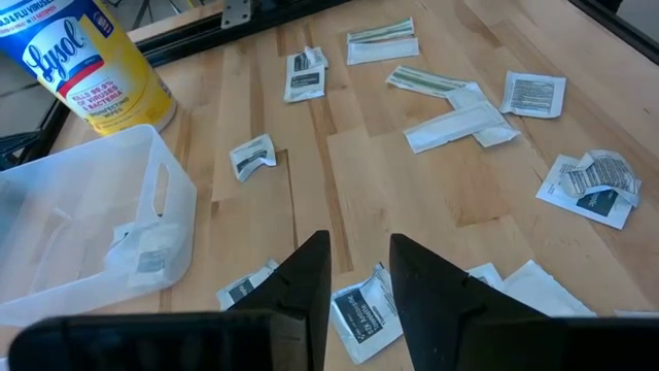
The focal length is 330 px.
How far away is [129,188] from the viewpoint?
1.292 feet

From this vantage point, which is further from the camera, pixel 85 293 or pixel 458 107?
pixel 458 107

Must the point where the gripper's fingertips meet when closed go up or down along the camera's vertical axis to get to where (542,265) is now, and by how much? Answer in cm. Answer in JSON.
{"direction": "down", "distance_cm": 3.5}

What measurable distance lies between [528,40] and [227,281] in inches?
15.95

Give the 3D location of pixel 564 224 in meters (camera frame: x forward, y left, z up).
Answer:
(0.246, -0.173, -0.026)

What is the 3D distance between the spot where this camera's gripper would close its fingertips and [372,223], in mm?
180

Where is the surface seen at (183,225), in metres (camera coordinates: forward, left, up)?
(0.314, 0.140, -0.034)

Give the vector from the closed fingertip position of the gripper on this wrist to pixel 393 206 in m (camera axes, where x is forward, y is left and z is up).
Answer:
(0.182, -0.044, 0.004)

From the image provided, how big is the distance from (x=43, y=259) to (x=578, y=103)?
56.6 cm

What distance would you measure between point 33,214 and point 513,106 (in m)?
0.531

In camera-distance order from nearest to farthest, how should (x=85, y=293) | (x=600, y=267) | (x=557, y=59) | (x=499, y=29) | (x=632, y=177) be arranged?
(x=600, y=267), (x=632, y=177), (x=85, y=293), (x=557, y=59), (x=499, y=29)

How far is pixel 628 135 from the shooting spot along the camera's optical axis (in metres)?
0.274

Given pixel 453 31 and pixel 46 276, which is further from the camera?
pixel 453 31

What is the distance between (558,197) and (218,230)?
297 mm

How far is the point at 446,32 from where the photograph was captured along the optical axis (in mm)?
415

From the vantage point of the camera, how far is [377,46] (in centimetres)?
43.3

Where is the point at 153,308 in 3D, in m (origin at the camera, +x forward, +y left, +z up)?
(0.293, 0.157, -0.105)

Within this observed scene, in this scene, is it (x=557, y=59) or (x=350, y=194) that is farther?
(x=557, y=59)

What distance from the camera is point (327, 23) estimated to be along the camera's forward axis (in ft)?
1.636

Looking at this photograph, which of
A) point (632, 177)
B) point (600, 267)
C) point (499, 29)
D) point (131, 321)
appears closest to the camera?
point (131, 321)

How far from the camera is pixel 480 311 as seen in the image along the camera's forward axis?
60mm

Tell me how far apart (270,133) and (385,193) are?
16.3 centimetres

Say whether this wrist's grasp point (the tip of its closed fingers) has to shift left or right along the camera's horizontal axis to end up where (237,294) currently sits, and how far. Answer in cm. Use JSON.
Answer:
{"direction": "left", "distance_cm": 8.9}

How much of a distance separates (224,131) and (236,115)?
27 mm

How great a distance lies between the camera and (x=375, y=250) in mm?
273

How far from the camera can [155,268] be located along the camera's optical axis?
0.912ft

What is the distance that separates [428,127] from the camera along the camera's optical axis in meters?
0.332
